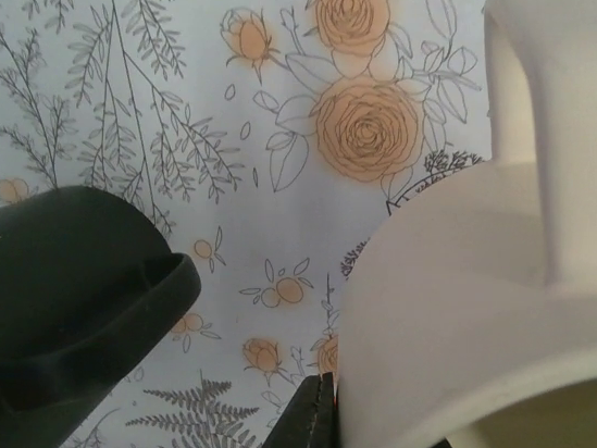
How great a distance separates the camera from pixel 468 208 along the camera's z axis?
7.7cm

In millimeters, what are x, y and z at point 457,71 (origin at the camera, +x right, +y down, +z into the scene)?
(57, -54, 163)

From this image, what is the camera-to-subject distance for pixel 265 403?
235 millimetres

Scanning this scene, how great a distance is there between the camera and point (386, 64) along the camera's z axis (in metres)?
0.168

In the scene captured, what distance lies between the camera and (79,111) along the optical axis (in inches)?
8.01

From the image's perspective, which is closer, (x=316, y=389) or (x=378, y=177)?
(x=316, y=389)

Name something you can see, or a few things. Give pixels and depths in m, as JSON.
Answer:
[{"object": "black mug", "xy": [25, 307], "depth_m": 0.146}]

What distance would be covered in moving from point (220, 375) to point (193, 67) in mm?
143

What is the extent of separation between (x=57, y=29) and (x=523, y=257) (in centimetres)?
20.0

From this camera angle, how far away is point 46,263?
0.162 meters

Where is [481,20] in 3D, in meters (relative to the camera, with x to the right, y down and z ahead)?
(0.062, -0.070, 0.155)

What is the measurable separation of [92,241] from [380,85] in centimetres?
12.1

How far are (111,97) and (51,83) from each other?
2.6 centimetres

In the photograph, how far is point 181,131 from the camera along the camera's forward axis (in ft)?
0.642

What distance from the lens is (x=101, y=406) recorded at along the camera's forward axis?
0.857 ft

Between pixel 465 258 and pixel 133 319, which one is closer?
pixel 465 258

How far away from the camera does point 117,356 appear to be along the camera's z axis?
0.130 metres

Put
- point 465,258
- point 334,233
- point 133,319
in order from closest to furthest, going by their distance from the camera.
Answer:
point 465,258
point 133,319
point 334,233
